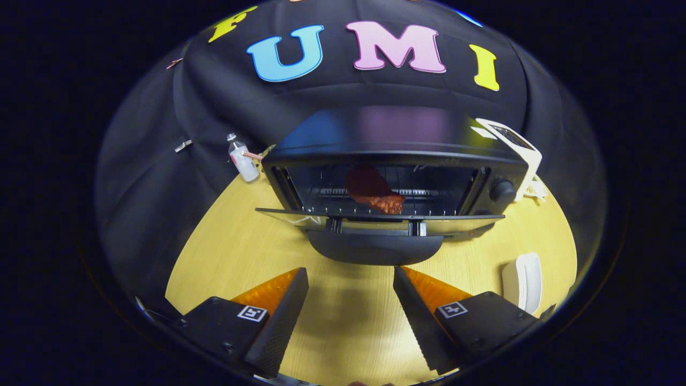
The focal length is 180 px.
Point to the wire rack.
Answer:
(428, 194)

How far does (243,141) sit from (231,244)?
0.581 meters

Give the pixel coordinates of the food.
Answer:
(375,194)

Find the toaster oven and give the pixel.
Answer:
(392, 161)

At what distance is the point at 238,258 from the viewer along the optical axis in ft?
0.989

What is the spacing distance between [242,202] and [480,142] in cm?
54.7

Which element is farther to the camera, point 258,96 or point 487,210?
point 258,96

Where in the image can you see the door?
[375, 217]

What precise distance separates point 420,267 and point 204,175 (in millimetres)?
951

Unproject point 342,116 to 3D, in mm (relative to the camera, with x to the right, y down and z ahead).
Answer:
(-10, -154, 253)

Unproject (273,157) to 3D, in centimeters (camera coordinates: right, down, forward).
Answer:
(-8.4, -5.5, 18.0)

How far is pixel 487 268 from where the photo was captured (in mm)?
199

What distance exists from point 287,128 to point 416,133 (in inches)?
24.72

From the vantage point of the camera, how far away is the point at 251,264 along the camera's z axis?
28.4cm

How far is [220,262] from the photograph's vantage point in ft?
0.992

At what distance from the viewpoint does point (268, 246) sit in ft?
1.019

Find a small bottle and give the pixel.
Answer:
(242, 159)

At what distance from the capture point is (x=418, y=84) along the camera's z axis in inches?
19.05

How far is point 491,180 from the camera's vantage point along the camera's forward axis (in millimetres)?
154

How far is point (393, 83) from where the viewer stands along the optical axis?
495 mm

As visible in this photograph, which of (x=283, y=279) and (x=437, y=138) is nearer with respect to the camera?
(x=283, y=279)

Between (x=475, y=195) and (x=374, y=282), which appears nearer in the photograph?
(x=475, y=195)
